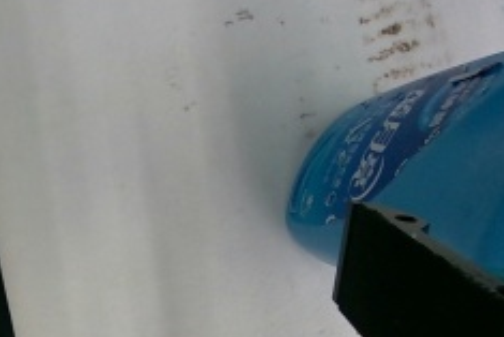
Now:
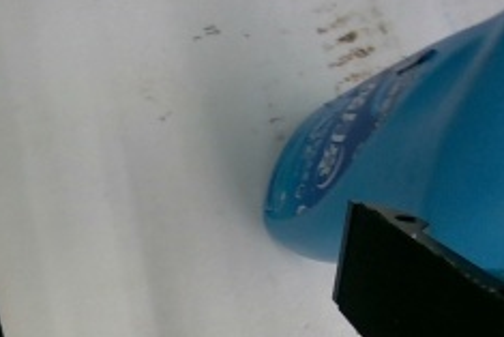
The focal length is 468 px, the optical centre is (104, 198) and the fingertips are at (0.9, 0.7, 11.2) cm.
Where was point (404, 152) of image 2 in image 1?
[457, 181]
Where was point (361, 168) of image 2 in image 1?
[405, 186]
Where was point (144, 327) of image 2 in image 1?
[155, 323]
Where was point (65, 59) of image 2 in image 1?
[87, 38]
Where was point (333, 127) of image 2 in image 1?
[372, 134]
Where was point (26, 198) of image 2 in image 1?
[41, 185]
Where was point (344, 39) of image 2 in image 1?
[387, 31]
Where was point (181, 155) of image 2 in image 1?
[203, 148]
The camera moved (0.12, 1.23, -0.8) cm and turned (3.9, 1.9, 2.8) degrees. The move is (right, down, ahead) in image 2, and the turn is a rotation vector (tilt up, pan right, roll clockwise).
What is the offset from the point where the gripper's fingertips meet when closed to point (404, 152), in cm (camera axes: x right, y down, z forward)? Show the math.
In image 1: (457, 181)
Lens distortion: small
With the camera's turn undone = (457, 181) rotated by (-3.9, -1.9, -2.8) degrees = (432, 196)
Disparity in y = 196 - 152 = 44 px
Pixels from centre = 196 - 198 = -2 px
Depth = (focal length * move down - pixels from centre * move ahead) / disparity = (468 * 1.23 - (-2) * (-0.8)) / 44 = (575.64 - 1.6) / 44 = 574.04 / 44 = 13.0 cm
Right of the camera = (x - centre x) * depth / focal length = (404 - 104) * 13.0 / 468 = 8.3 cm
Down from the camera = (y - centre y) * depth / focal length = (152 - 198) * 13.0 / 468 = -1.3 cm
Offset = (right, down, depth) - fingertips = (8.3, -1.3, 13.0) - (0.9, 0.7, 11.2) = (7.4, -2.0, 1.8) cm
Between the fingers? no
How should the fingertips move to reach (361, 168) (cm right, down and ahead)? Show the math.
In image 1: (405, 186)
Lens distortion: small
With the camera's turn undone = (405, 186) rotated by (-3.9, -1.9, -2.8) degrees = (383, 204)
Disparity in y = 204 - 168 = 36 px
Pixels from centre = 204 - 198 = 6 px
Depth = (focal length * move down - pixels from centre * move ahead) / disparity = (468 * 1.23 - 6 * (-0.8)) / 36 = (575.64 - (-4.8)) / 36 = 580.44 / 36 = 16.1 cm
Right of the camera = (x - centre x) * depth / focal length = (361 - 104) * 16.1 / 468 = 8.8 cm
Down from the camera = (y - centre y) * depth / focal length = (168 - 198) * 16.1 / 468 = -1.0 cm
Offset = (right, down, depth) - fingertips = (8.8, -1.0, 16.1) - (0.9, 0.7, 11.2) = (7.9, -1.7, 4.9) cm
Between the fingers? no
